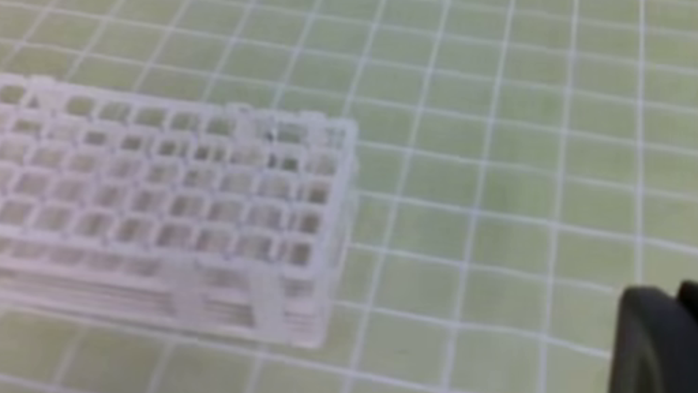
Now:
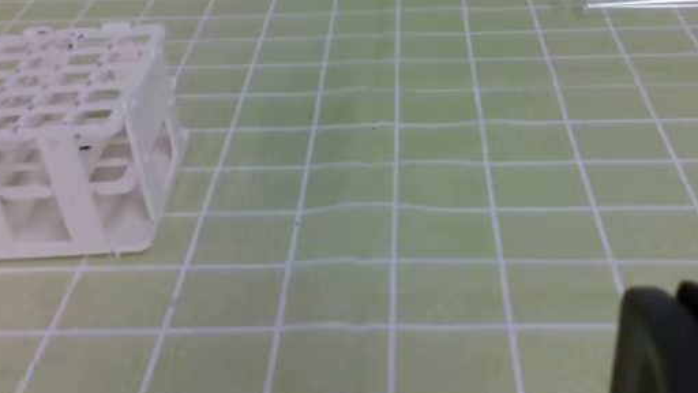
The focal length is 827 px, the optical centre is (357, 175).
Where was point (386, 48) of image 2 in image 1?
[554, 110]
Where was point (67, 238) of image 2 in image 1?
[252, 325]
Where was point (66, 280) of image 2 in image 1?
[249, 366]
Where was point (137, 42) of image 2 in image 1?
[332, 142]
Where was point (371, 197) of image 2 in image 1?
[523, 320]
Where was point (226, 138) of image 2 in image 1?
[392, 210]
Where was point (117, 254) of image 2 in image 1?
[293, 346]
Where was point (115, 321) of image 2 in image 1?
out of view
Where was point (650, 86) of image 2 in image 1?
out of view
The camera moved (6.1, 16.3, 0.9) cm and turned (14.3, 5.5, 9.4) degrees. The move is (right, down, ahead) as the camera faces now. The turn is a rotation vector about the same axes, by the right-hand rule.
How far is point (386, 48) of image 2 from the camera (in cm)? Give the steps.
Match in image 1: (554, 110)
Lens distortion: small
Without the rotation = (554, 110) rotated by (-14.3, -5.5, -9.4) degrees = (477, 292)
Disparity in y = 292 - 48 = 244 px
Pixels from centre = 292 - 175 = 117 px
Depth = (focal length · move down - pixels from centre · move ahead) / disparity = (827 · 16.3 - 117 · 0.9) / 244 = (13480.1 - 105.3) / 244 = 13374.8 / 244 = 54.8 cm
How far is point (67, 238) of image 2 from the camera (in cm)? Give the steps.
Match in image 1: (252, 325)
Lens distortion: small
Without the rotation = (252, 325) rotated by (-14.3, -5.5, -9.4) degrees = (204, 581)
Disparity in y = 581 - 238 = 343 px
Pixels from centre = 581 - 175 = 406 px
Depth = (focal length · move down - pixels from centre · move ahead) / disparity = (827 · 16.3 - 406 · 0.9) / 343 = (13480.1 - 365.4) / 343 = 13114.7 / 343 = 38.2 cm
